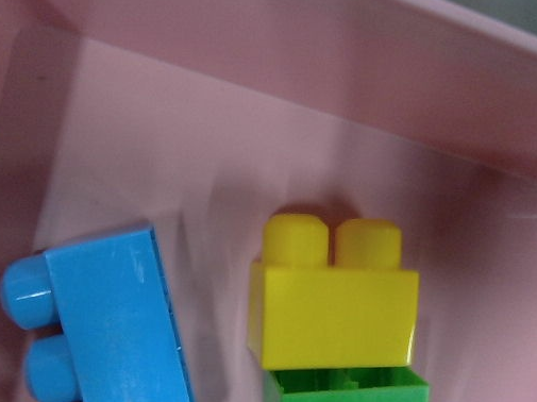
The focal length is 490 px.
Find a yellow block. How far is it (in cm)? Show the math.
Position in the image: (343, 314)
Endpoints: (251, 290), (416, 298)
Size in pixels = √((416 − 251)² + (298 − 290)²) = 165 px
Real size ≈ 6.9 cm
Depth = focal length × real size ÷ size in pixels = 490 × 6.9 ÷ 165 = 20.5 cm
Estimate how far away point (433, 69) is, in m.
0.144
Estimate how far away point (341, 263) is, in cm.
21.1
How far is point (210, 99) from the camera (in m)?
0.213
